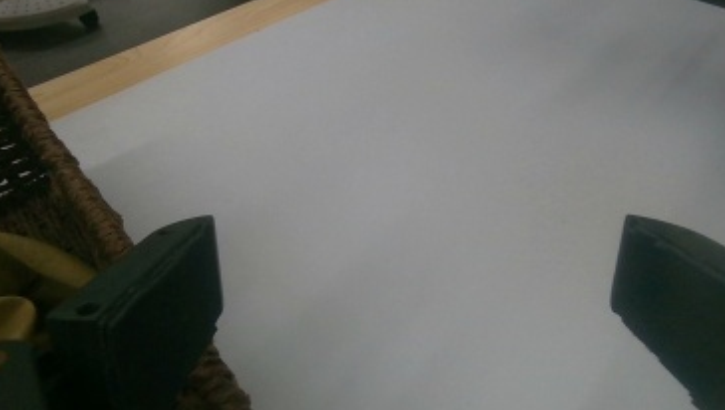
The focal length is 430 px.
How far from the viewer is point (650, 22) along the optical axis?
443mm

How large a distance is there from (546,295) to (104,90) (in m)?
0.402

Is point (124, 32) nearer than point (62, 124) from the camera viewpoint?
No

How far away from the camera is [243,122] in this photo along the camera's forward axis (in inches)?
13.48

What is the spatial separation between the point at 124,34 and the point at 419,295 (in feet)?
5.536

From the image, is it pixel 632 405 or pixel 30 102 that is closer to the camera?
pixel 30 102

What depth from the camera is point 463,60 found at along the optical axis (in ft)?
1.303

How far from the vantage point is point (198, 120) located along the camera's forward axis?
1.127 ft

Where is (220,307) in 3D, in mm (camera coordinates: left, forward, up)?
(31, 95, -23)

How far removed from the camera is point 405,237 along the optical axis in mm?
271

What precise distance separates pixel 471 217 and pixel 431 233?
3.0cm

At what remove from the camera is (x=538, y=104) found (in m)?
0.357

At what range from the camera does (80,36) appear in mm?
1522

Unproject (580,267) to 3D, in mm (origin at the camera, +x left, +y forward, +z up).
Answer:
(-131, 257, -38)

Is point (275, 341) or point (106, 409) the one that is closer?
point (106, 409)

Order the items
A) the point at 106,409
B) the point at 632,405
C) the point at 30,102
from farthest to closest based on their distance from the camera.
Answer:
the point at 632,405
the point at 30,102
the point at 106,409

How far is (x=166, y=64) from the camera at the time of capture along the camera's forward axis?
42.1 centimetres

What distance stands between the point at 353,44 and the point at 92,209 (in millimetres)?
323

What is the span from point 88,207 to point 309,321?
0.128 meters

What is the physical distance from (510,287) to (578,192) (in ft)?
0.320

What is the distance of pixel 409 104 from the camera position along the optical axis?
1.168 ft

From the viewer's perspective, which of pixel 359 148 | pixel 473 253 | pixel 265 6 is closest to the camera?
pixel 473 253

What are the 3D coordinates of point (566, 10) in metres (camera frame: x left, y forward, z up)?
(-0.220, 0.460, 0.209)
